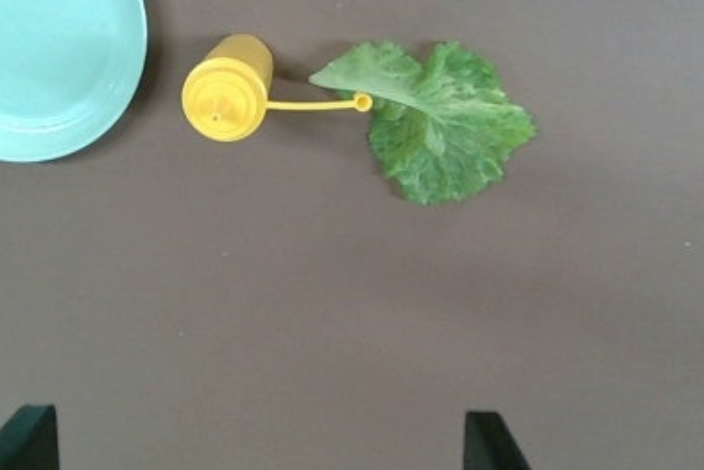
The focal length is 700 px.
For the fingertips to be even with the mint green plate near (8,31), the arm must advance 36.2 centimetres.
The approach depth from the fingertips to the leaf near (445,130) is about 36.1 centimetres.
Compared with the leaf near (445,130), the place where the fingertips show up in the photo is lower.
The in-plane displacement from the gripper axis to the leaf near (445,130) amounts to 11.3 centimetres right and 5.0 centimetres up.
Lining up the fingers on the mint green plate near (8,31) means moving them 21.0 centimetres left and 12.3 centimetres up.
